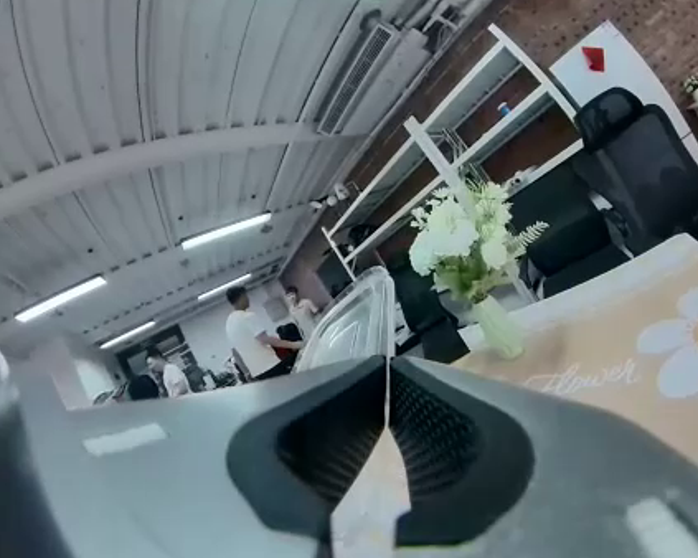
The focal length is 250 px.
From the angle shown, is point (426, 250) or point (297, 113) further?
point (297, 113)

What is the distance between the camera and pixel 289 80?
1.813m

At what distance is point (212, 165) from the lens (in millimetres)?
2384

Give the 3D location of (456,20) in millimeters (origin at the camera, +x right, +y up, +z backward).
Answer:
(858, 2229, -1329)

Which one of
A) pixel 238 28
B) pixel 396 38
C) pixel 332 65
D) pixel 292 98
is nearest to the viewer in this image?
pixel 238 28

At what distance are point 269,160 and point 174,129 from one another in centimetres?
128.5

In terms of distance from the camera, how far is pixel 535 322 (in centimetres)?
42.4

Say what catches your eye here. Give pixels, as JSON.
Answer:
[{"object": "beige flower-print cloth", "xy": [659, 365]}]

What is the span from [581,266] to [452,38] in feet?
7.537

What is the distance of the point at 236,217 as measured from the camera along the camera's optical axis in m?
3.670

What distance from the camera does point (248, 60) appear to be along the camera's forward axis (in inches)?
56.44

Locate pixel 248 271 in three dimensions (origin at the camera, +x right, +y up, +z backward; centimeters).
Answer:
(-199.4, 11.3, -491.2)

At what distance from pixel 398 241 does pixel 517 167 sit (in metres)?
1.804

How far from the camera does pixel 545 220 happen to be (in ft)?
3.755

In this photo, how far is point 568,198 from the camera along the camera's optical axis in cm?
101.8

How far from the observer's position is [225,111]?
1819 millimetres

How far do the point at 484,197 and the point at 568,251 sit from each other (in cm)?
124.9

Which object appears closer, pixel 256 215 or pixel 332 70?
pixel 332 70
